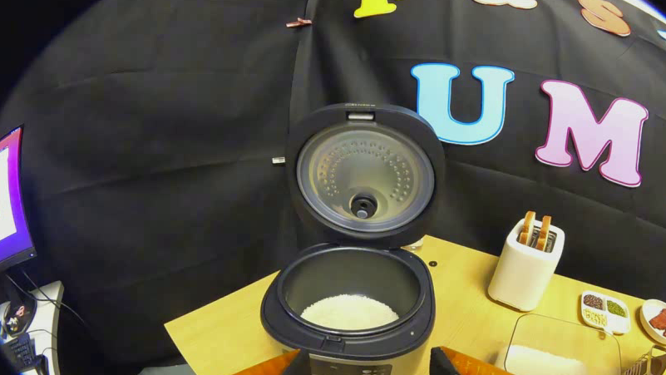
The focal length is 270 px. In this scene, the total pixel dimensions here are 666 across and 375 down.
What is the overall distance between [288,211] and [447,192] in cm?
67.0

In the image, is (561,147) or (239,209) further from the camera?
(239,209)

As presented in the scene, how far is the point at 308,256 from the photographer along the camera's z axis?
406mm

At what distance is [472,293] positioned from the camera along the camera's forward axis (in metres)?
0.492

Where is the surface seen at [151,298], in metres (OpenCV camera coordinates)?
(-0.662, 0.387, 0.696)

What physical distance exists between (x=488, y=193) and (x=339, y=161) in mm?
543

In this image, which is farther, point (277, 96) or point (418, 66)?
point (277, 96)

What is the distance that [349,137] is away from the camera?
350mm

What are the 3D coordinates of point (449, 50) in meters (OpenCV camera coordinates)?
(0.343, -0.530, 0.698)

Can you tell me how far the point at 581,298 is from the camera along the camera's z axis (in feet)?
1.229

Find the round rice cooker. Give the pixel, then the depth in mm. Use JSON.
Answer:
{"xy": [347, 318], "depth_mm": 374}

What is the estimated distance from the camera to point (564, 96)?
490 mm

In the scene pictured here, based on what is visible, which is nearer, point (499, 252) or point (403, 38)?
point (499, 252)

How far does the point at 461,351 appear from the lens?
0.329m

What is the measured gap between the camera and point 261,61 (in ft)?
3.091

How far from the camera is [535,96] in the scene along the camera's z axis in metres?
0.558

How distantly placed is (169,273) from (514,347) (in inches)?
39.42

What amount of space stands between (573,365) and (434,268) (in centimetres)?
44.6
